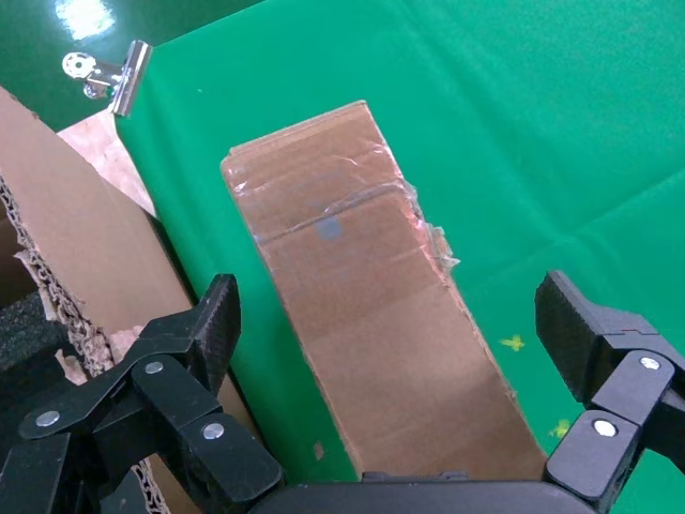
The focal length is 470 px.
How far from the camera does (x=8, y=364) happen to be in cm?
31.4

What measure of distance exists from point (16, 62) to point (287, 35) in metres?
0.23

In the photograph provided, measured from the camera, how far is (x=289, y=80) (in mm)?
411

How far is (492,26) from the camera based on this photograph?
0.43 meters

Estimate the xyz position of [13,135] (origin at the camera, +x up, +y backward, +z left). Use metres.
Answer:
(0.054, -0.211, 0.146)

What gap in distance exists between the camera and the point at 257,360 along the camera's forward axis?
14.71 inches

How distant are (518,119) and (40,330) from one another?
0.41 meters

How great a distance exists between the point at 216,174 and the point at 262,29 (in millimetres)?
139

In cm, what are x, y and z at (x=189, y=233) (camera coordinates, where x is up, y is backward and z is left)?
(1.9, -38.6, 12.5)

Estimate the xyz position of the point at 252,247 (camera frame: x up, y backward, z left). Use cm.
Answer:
(0.7, -38.6, 7.4)

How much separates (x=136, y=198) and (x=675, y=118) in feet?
1.61

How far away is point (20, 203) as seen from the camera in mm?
181

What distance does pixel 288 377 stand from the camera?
0.37 metres

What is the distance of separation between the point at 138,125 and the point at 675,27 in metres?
0.51

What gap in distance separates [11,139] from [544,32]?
432mm

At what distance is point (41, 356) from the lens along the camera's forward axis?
322mm

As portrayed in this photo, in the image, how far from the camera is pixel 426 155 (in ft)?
1.34

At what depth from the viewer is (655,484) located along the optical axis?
37.4 centimetres
